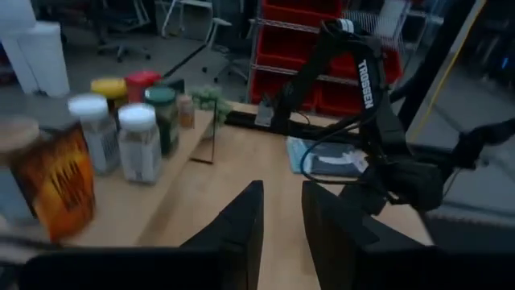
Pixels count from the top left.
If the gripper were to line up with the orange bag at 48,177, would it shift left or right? I'd say left.
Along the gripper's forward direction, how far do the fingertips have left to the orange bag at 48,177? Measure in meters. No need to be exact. 0.12 m along the approach axis.
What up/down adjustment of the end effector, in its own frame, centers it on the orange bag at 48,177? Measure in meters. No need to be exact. It's 0.05 m down in the gripper's frame.
